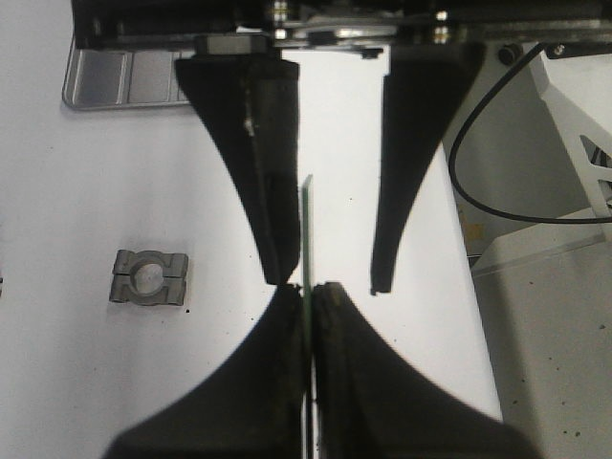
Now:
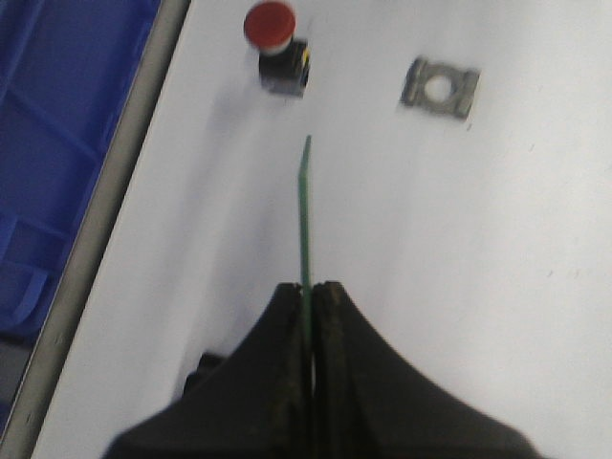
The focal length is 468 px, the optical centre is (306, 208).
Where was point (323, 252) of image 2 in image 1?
out of view
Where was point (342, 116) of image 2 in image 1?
[47, 330]
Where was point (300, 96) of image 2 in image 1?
out of view
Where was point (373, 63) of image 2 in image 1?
[77, 259]
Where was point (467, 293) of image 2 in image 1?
out of view
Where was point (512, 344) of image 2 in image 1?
out of view
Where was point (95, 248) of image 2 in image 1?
out of view
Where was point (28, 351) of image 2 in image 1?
out of view
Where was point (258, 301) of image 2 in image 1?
out of view
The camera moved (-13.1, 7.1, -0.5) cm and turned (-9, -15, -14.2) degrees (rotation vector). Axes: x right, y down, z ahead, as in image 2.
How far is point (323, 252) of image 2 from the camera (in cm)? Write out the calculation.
In image 1: out of view, so can't triangulate
Depth ~ 36.4 cm
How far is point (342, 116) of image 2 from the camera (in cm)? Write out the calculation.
In image 1: (47, 330)
Lens distortion: small
With the camera's turn undone = (47, 330) rotated by (9, 15, 14.2) degrees = (182, 201)
Parallax in x = 182 - 342 = -160 px
Pixels from centre = 182 - 306 = -124 px
Depth = (focal length * move right - pixels from centre * move ahead) / parallax = (468 * (-13.1) - (-124) * (-0.5)) / (-160) = (-6130.8 - 62) / (-160) = -6192.8 / (-160) = 38.7 cm
